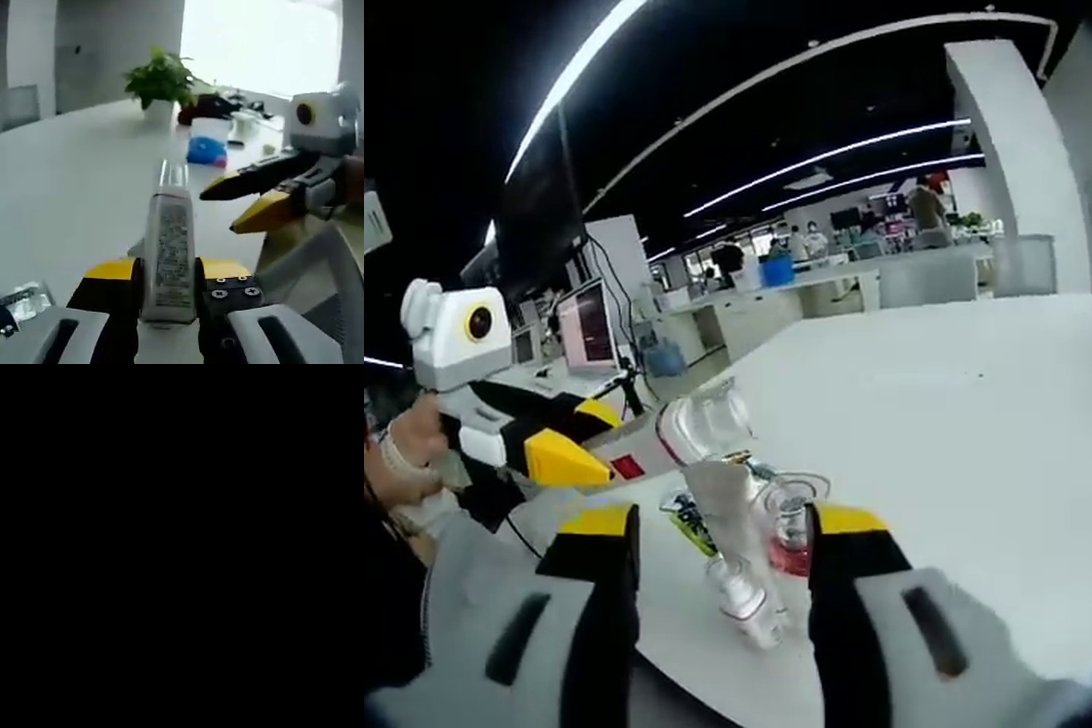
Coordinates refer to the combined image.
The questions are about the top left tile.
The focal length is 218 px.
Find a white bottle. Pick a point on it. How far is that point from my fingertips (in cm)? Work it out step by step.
Where the fingertips would meet: pixel (155, 248), depth: about 12.4 cm
White bottle: pixel (168, 236), depth: about 11.9 cm
Forward = object depth - fingertip depth = 11.9 - 12.4 = -0.5 cm
Right of the fingertips: about 0.7 cm
Down from the fingertips: about -1.0 cm
Straight-line distance = sqrt(forward^2 + right^2 + down^2) = sqrt((-0.5)^2 + 0.7^2 + (-1.0)^2) = 1.3 cm
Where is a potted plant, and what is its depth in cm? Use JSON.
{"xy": [159, 82], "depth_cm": 90.2}
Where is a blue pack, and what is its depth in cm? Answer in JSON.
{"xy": [205, 151], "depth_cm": 67.0}
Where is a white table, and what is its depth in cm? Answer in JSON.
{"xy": [15, 210], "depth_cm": 41.6}
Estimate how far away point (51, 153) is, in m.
0.694
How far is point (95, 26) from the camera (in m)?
2.379
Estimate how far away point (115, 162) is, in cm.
66.0
